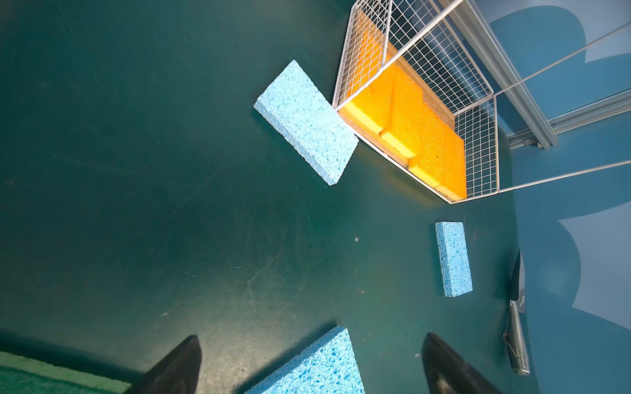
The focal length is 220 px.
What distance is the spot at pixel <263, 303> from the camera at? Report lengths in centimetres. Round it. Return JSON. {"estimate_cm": 21}
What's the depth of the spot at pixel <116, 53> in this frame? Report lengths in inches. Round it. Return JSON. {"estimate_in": 7}
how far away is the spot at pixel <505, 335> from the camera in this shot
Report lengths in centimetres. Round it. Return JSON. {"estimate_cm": 47}
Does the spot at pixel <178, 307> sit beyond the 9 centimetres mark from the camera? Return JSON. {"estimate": true}
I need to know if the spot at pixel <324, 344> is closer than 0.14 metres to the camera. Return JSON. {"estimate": false}
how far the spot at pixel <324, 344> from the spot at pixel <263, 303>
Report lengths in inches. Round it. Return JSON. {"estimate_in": 3}
